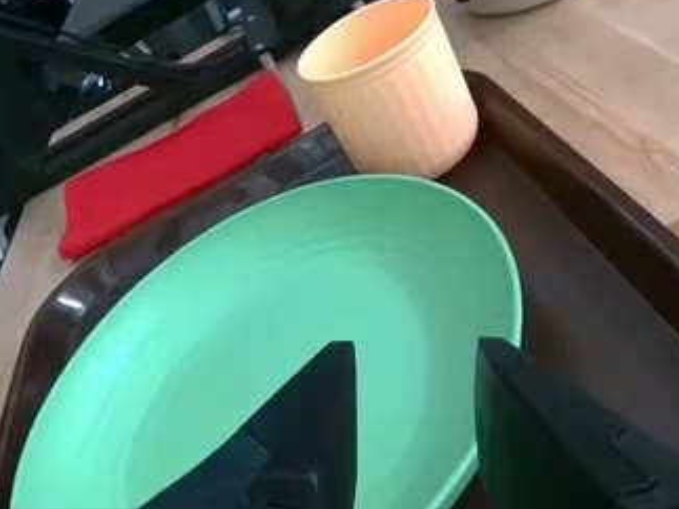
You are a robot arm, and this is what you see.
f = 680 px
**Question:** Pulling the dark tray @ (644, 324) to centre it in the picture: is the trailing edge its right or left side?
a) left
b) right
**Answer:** b

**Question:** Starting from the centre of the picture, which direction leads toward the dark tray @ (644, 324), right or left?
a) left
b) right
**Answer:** b

